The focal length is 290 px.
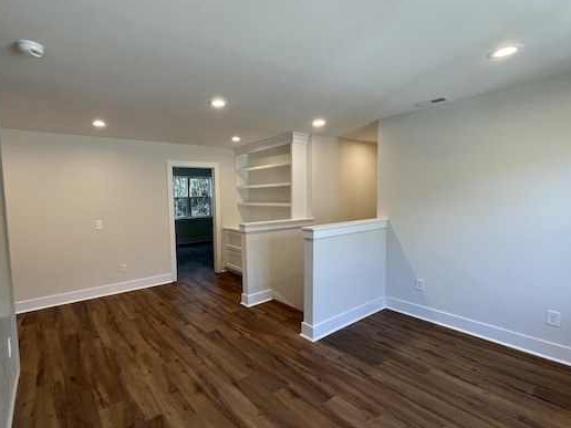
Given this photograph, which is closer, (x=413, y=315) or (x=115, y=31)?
(x=115, y=31)

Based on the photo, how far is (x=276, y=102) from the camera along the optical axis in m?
2.73

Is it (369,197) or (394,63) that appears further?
(369,197)

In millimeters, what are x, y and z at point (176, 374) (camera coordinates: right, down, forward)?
(-878, 1277, 2207)

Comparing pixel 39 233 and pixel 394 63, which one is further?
pixel 39 233

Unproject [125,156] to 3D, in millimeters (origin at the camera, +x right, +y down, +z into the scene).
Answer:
(-2367, -848, 4019)

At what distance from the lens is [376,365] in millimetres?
2438

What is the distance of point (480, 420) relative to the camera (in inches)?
75.0

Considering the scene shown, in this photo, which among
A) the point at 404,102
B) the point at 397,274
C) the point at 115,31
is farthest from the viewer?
the point at 397,274

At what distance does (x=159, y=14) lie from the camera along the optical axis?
1339 millimetres

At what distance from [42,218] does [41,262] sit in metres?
0.57

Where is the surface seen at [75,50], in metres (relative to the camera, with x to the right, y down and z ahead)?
(-1.24, -0.96, 1.58)

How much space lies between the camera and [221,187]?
202 inches

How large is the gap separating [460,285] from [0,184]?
424 centimetres

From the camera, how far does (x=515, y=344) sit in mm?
2789

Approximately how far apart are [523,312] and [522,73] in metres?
1.99

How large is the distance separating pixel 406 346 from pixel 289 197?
2798 mm

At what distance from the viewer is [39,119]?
287cm

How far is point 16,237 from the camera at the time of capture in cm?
324

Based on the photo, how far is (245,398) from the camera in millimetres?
1976

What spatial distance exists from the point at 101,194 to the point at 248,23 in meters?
3.46

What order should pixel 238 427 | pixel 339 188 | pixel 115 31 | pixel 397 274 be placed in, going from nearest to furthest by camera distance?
pixel 115 31 < pixel 238 427 < pixel 397 274 < pixel 339 188

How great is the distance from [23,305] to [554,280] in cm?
556
